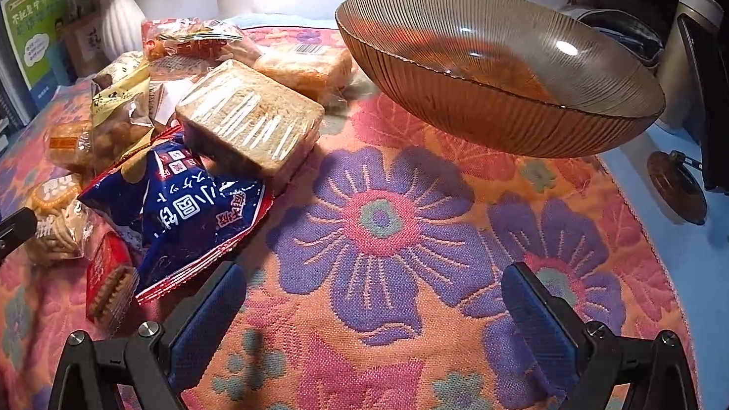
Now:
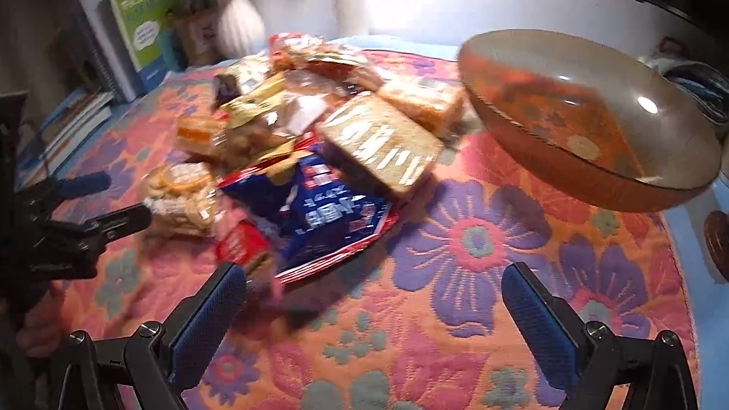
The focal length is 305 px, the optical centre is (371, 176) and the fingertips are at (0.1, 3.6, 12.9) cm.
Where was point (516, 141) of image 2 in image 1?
[418, 90]
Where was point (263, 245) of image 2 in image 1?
[124, 260]
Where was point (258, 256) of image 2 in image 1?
[114, 274]
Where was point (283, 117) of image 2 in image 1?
[148, 107]
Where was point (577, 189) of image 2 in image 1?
[501, 135]
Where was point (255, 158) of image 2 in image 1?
[118, 157]
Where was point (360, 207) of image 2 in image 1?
[229, 196]
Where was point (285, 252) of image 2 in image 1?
[144, 265]
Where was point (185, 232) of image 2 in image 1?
[57, 257]
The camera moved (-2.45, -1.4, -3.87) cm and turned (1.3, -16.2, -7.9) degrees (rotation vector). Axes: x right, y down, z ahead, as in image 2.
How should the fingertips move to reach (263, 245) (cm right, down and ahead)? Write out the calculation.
In image 1: (124, 260)
Lens distortion: too large to triangulate
Depth ≈ 16.9 cm
Right of the camera ≈ -6.4 cm
Down from the camera ≈ 4.1 cm
From the fingertips = (right, down, depth) - fingertips = (-6.4, 4.1, 16.9) - (0.1, 3.6, 12.9) = (-6.5, 0.5, 4.0) cm
Between the fingers? no
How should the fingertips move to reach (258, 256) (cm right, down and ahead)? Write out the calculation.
In image 1: (114, 274)
Lens distortion: too large to triangulate
Depth ≈ 16.1 cm
Right of the camera ≈ -6.5 cm
Down from the camera ≈ 4.6 cm
From the fingertips = (right, down, depth) - fingertips = (-6.5, 4.6, 16.1) - (0.1, 3.6, 12.9) = (-6.6, 1.0, 3.2) cm
Between the fingers? no
